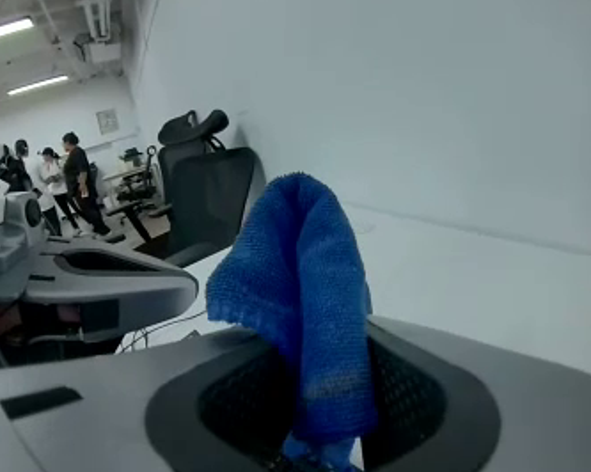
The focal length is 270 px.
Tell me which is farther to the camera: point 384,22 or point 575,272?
point 384,22

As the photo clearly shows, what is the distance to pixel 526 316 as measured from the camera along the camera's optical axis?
238mm

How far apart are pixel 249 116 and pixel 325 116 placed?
0.42 meters

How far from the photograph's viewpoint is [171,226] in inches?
48.55

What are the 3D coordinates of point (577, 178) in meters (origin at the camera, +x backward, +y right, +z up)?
(-0.234, 0.366, 0.056)

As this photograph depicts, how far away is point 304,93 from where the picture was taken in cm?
62.4

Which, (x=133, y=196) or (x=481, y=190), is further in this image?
(x=133, y=196)

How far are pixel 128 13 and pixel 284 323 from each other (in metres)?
3.90

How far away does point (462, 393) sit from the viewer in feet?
0.18

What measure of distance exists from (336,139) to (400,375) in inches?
23.50

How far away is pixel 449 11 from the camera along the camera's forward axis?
26.9cm

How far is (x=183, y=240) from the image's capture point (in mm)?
1183

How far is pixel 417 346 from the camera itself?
8.0cm

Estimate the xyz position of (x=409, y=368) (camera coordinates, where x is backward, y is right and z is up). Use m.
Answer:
(-0.072, 0.031, -0.039)

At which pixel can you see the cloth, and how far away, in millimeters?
(299, 302), 101 millimeters

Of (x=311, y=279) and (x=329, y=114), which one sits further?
(x=329, y=114)

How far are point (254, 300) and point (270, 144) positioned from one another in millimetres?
846

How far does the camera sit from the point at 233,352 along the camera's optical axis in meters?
0.09
